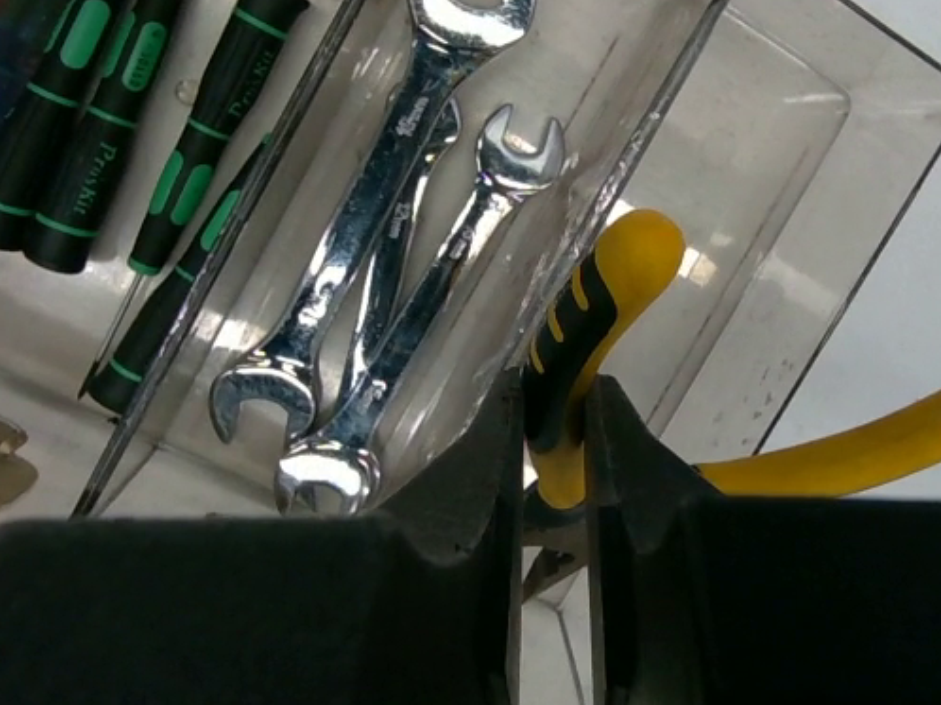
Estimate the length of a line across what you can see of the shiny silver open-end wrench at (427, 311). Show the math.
True size ~ 13.4 cm
Edge pixels: (309, 505), (524, 154)
Size in pixels = sqrt((524 - 309)**2 + (505 - 154)**2) = 412 px
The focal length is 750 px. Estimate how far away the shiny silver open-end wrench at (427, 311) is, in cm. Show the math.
Depth = focal length * true size / size in pixels = 750 * 13.4 / 412 = 24.4 cm
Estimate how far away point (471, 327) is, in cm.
25.0
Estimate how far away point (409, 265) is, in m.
0.24
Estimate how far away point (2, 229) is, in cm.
20.9
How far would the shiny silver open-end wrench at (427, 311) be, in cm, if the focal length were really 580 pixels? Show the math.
Depth = focal length * true size / size in pixels = 580 * 13.4 / 412 = 18.9 cm
